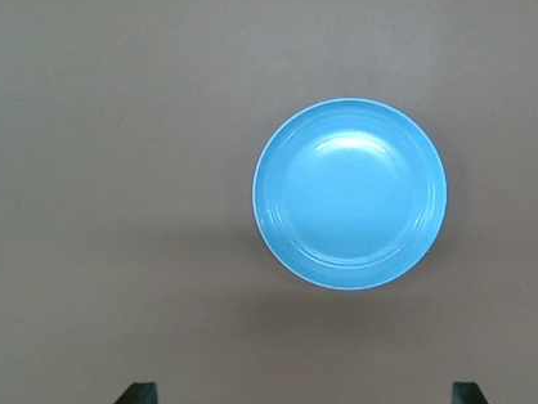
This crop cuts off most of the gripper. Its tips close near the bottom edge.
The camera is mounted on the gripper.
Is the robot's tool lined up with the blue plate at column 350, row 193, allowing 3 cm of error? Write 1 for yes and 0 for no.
0
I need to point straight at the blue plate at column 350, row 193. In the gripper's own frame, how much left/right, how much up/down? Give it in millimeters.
It's 24 mm right and 42 mm up in the gripper's frame.
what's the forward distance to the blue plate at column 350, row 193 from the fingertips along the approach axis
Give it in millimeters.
Something like 367 mm.
